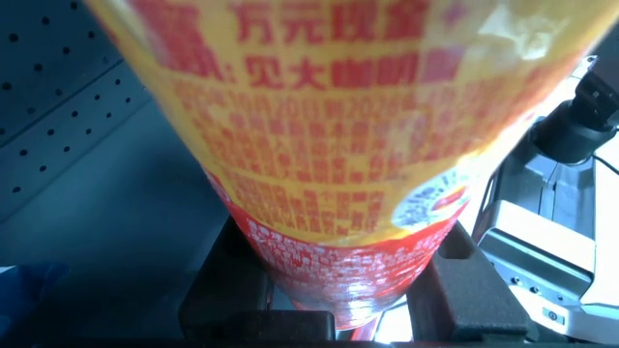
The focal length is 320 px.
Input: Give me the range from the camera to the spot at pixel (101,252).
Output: about 261 mm
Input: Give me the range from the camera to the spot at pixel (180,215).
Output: about 287 mm
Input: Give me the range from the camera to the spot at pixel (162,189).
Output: about 296 mm
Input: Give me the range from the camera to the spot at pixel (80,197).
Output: about 278 mm
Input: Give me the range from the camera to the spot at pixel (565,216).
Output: about 387 mm
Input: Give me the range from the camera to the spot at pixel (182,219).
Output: about 285 mm
